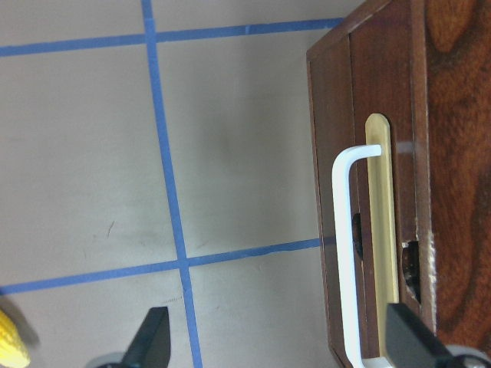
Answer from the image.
Question: Which horizontal and vertical shift centers the end effector on the corn at pixel [14, 356] (centimetres)?
Answer: Left by 25.8 cm, down by 14.4 cm

Question: What distance lies between the white handle at pixel [343, 162] and the tips of the gripper (centimetres)?
Answer: 11.4 cm

Question: How far to go forward till I'm level with the corn at pixel [14, 356] (centimetres)?
Answer: 19.2 cm

